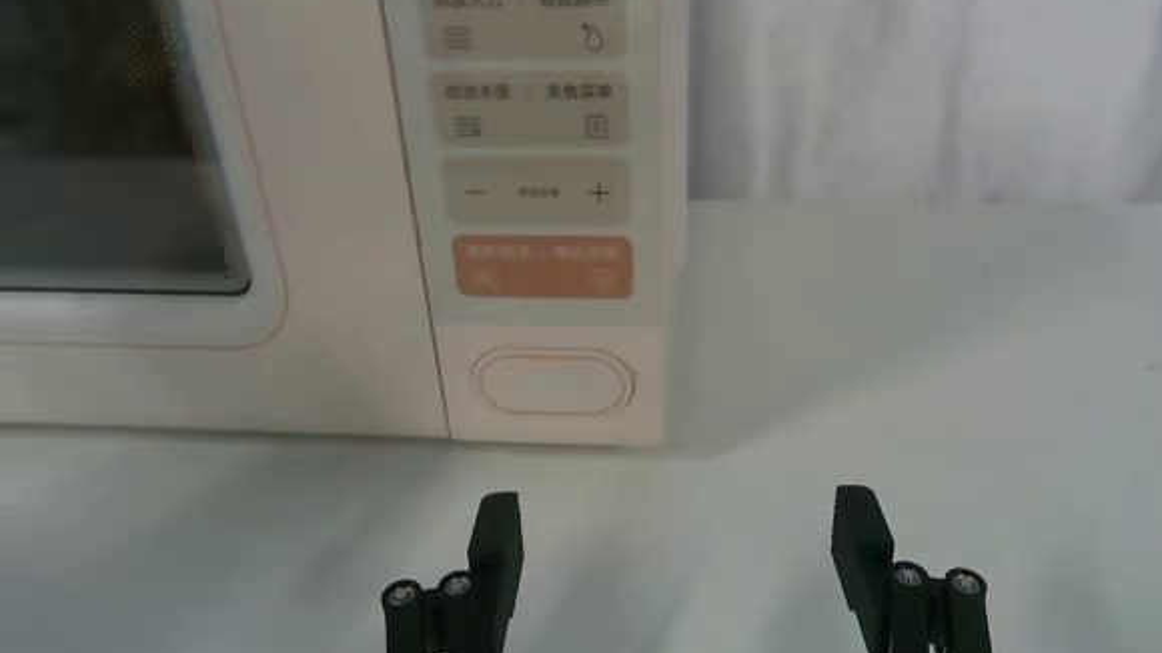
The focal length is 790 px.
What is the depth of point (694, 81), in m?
0.560
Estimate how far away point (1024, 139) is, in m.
0.569
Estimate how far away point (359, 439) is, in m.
0.312
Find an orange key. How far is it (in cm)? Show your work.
Position in the image: (543, 265)
Opposite edges: (455, 267), (632, 267)
Size in the image = 632 − 455 = 177 px
True size ≈ 5.8 cm
Depth = focal length × true size ÷ size in the image = 790 × 5.8 ÷ 177 = 25.9 cm
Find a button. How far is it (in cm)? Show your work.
Position in the image: (551, 383)
Opposite edges: (473, 382), (636, 382)
Size in the image = 636 − 473 = 163 px
True size ≈ 5.8 cm
Depth = focal length × true size ÷ size in the image = 790 × 5.8 ÷ 163 = 28.1 cm
